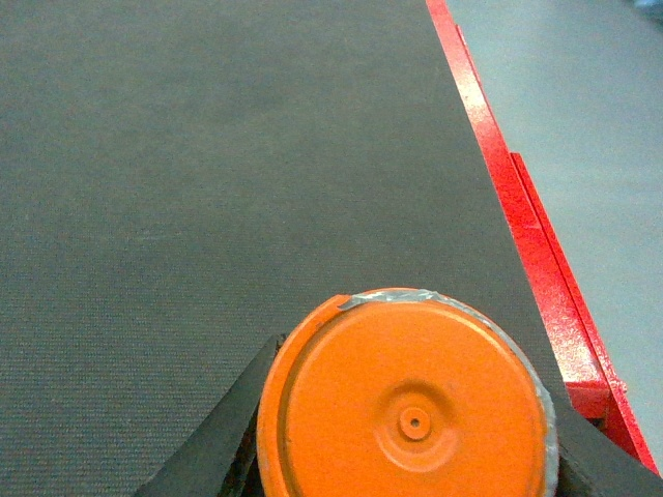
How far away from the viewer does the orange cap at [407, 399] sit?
6.4 centimeters
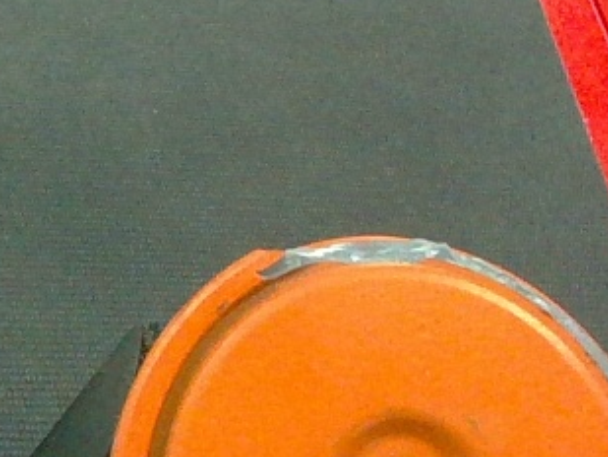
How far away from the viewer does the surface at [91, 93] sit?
30.1 centimeters
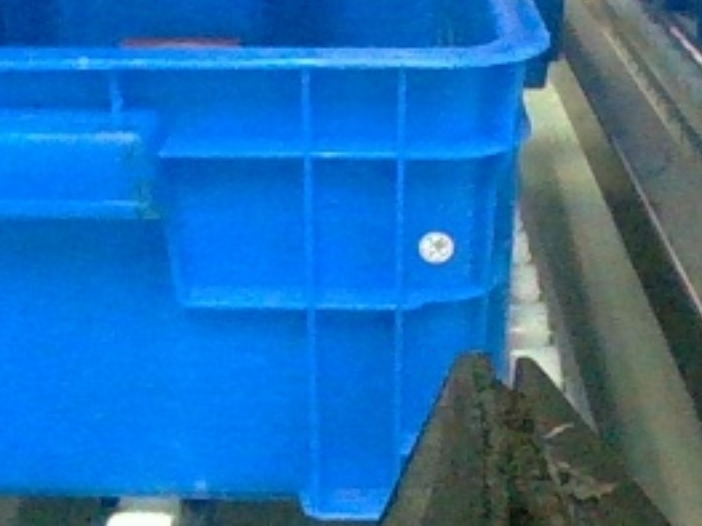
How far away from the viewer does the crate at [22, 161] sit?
29.0 centimeters
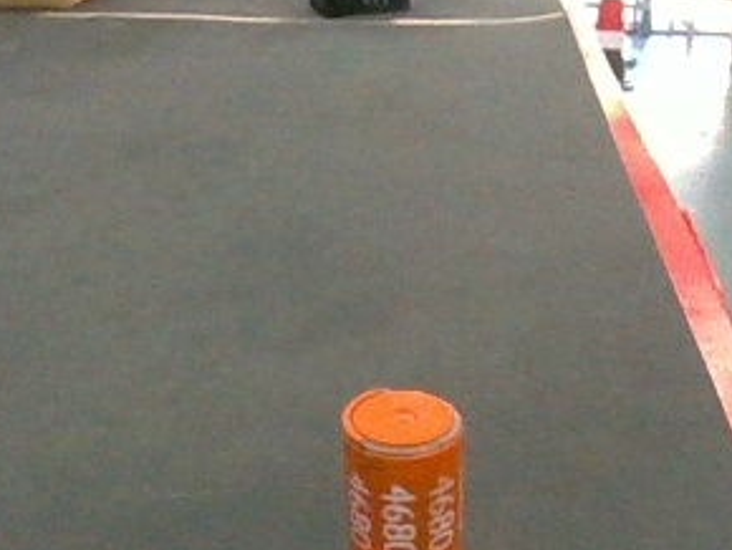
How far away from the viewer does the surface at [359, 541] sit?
38.3 centimeters
